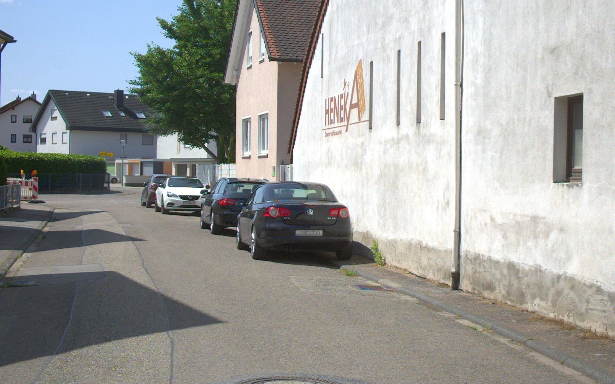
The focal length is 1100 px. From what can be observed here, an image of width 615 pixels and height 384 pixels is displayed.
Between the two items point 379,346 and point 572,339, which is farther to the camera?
point 572,339

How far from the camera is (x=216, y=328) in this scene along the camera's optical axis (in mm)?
10544

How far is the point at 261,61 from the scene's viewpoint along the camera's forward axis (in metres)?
38.6

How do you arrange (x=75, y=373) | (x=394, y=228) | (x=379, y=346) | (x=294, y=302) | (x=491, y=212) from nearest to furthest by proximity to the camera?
(x=75, y=373), (x=379, y=346), (x=294, y=302), (x=491, y=212), (x=394, y=228)

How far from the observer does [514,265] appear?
12.9 meters

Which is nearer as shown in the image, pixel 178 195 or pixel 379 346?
pixel 379 346

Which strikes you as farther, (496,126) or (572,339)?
(496,126)

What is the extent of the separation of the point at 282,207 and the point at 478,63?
19.1 feet

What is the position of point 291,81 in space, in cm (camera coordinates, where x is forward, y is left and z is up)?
(3406, 44, 328)

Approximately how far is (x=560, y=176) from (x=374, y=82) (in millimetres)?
9035

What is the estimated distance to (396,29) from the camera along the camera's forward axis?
61.3 feet

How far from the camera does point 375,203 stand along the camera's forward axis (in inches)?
792

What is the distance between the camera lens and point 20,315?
40.2ft

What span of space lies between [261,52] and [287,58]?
17.2 ft

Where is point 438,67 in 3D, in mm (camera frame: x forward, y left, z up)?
(16174, -1956, 1773)

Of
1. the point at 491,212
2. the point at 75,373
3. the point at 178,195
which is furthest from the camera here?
the point at 178,195

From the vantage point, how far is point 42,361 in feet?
29.9

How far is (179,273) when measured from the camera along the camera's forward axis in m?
16.2

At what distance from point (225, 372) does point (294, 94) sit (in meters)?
26.2

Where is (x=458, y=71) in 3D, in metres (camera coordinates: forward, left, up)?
(15.12, -2.10, 1.59)

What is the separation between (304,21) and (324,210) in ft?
55.6

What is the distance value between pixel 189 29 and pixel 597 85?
4143cm

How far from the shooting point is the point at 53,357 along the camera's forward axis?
9.29 m
